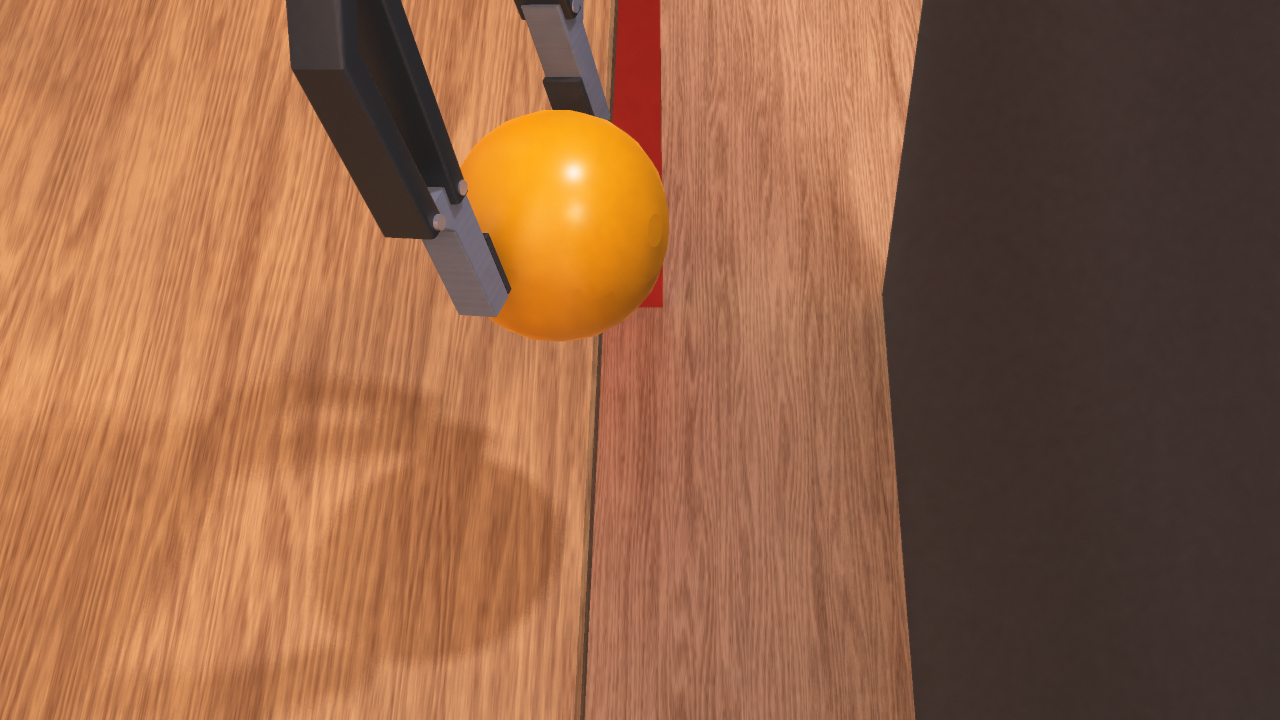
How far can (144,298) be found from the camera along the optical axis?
75.1 centimetres

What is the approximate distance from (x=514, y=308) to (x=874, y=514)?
114.3 centimetres

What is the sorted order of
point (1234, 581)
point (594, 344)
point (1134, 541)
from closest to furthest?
point (1234, 581)
point (594, 344)
point (1134, 541)

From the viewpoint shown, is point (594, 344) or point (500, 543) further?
point (594, 344)

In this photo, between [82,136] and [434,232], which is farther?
[82,136]

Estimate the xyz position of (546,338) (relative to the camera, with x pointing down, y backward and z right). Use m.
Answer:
(-0.007, -0.567, -0.030)

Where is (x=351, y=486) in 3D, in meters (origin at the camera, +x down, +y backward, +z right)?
(0.049, -0.690, -0.111)

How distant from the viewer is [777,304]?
181.2 centimetres

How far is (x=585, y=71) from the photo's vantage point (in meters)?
0.579

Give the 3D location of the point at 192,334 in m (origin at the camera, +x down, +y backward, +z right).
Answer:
(-0.010, -0.738, -0.184)

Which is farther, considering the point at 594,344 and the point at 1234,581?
the point at 594,344

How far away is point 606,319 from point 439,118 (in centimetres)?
9.5

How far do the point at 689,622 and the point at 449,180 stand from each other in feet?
3.690

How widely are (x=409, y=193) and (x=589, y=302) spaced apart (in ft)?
0.271

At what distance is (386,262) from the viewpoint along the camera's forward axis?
0.761m

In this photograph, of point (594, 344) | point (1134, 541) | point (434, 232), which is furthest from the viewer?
point (1134, 541)

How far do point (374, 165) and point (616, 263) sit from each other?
9.4 cm

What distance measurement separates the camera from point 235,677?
64.0 centimetres

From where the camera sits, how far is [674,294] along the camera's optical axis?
1823 mm

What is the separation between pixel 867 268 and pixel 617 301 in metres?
1.310

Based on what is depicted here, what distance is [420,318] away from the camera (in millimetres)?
741

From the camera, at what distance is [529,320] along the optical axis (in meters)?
0.554

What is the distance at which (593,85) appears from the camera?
23.04 inches
